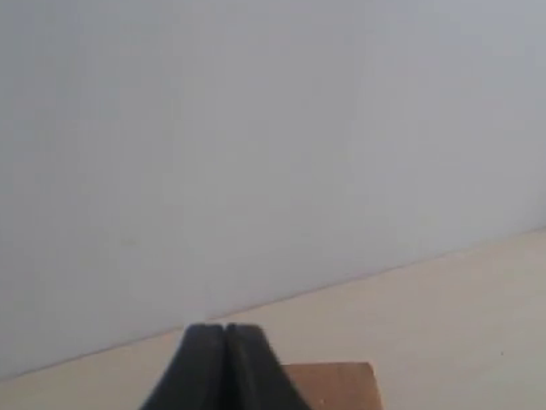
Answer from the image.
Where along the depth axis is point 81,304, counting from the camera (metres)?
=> 0.732 metres
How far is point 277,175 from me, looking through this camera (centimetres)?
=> 77.7 centimetres
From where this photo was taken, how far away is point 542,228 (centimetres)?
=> 98.3 centimetres
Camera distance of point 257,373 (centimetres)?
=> 9.7 centimetres
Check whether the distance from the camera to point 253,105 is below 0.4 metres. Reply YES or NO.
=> NO
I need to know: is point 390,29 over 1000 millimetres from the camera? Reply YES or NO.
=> NO
